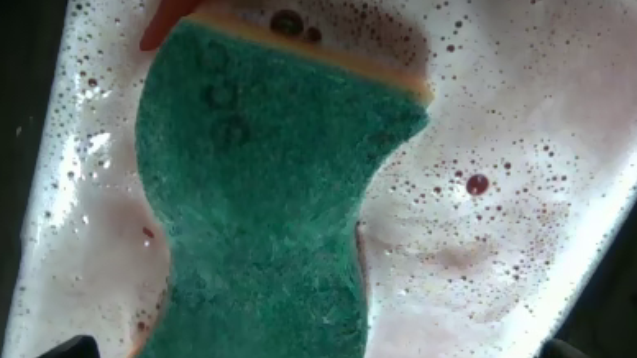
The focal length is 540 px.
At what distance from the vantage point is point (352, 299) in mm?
152

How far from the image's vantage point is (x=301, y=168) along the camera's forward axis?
129mm

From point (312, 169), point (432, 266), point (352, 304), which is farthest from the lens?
point (432, 266)

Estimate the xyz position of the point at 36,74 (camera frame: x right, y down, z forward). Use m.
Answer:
(-0.083, -0.031, 0.156)

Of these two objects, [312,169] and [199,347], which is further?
[199,347]

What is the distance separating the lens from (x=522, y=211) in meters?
0.17

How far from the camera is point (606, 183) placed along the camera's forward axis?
0.17 meters

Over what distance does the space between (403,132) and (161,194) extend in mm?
62

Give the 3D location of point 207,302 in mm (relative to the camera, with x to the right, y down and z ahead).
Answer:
(-31, 35, 150)

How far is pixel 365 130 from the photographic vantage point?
12.7cm

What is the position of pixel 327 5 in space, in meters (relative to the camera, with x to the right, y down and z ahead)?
(0.003, -0.049, 0.150)

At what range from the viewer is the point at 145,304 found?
0.18m

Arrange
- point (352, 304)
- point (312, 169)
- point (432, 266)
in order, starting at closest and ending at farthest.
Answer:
point (312, 169) < point (352, 304) < point (432, 266)

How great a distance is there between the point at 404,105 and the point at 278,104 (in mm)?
30

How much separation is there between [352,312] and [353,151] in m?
0.05

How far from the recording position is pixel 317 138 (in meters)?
0.13

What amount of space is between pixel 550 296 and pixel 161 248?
13.5 cm

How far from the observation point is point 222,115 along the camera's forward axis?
0.12 m

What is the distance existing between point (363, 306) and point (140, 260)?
0.08 meters

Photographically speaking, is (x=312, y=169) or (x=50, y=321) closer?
(x=312, y=169)

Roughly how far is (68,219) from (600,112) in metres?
0.17

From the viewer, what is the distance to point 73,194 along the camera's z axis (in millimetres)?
170
